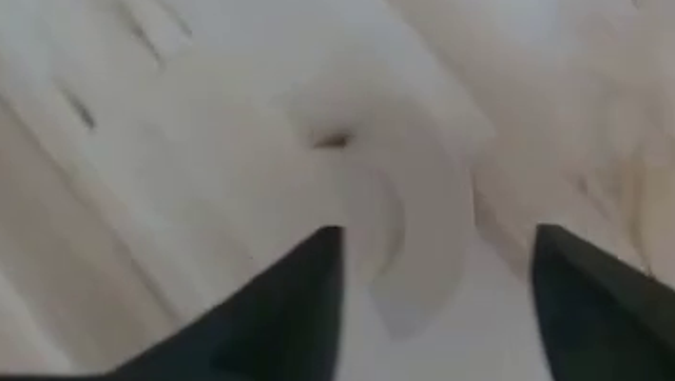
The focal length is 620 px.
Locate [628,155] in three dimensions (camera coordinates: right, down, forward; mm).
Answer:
(69, -8, 141)

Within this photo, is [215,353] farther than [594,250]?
No

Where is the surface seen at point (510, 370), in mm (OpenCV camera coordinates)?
(43, 44, 152)

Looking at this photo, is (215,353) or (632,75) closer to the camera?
(215,353)

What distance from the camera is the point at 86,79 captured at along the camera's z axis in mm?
170

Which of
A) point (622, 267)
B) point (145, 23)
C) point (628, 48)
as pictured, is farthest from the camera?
point (145, 23)

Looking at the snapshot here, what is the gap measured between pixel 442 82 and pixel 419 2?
0.021m

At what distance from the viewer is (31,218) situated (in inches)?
6.98

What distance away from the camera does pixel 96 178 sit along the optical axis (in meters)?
0.172

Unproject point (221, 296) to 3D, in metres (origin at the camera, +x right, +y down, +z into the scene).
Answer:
(-0.030, 0.028, 0.167)

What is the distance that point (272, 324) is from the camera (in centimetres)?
7.1

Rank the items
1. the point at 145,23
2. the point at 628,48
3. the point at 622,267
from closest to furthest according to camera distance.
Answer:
the point at 622,267 < the point at 628,48 < the point at 145,23

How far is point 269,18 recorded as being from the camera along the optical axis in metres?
0.157

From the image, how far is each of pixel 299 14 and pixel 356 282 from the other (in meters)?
0.070

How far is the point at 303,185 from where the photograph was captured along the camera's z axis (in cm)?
15.9

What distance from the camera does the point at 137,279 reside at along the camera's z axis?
172 mm

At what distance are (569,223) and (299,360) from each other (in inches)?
3.66

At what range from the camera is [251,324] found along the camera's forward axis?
7.1 cm

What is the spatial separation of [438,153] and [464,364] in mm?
53

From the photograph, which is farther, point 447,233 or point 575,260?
point 447,233

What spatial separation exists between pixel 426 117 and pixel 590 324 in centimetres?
8.0

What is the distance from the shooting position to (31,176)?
0.176 m

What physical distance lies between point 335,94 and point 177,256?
0.060m
